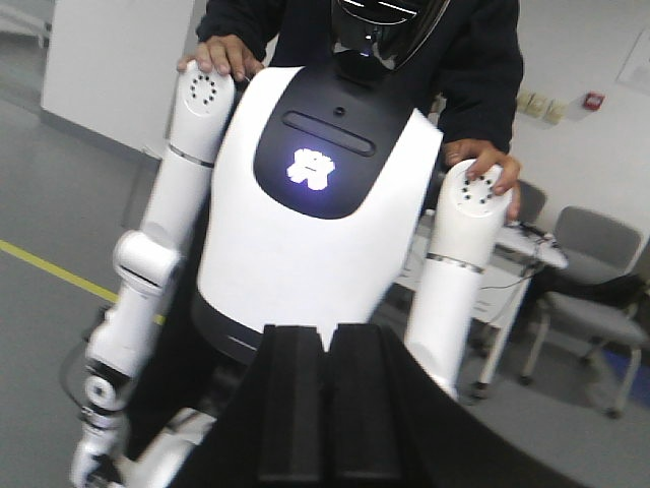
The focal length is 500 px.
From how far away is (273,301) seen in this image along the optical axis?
0.687 m

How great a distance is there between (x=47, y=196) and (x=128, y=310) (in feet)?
7.416

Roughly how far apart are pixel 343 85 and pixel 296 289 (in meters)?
0.289

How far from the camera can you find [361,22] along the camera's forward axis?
0.642 m

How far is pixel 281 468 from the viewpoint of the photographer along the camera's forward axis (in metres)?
0.077

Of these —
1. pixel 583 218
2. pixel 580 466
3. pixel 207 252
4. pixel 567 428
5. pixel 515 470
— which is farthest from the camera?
pixel 583 218

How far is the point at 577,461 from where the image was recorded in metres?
2.086

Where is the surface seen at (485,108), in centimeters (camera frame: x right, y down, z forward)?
(29.4, -21.7, 90.7)

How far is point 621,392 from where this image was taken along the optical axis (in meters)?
2.486

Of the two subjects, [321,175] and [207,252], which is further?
[207,252]

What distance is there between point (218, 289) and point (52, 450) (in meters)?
1.024

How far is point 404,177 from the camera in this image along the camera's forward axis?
2.166ft

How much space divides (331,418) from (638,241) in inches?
126.36

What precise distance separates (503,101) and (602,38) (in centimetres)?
260.2

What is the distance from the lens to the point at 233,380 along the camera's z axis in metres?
0.828

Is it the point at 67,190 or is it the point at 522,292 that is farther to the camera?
the point at 67,190

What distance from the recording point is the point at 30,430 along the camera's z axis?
1.411 metres

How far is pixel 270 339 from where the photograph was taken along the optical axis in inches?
4.42

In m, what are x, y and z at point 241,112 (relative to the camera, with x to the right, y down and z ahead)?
(-0.115, -0.163, 0.706)

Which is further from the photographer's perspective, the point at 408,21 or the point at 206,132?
the point at 206,132

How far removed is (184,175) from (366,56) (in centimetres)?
33.5

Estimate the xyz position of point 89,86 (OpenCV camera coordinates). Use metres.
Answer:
(-1.624, -0.988, 3.521)

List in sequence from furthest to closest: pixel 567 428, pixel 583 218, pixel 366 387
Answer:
pixel 583 218, pixel 567 428, pixel 366 387
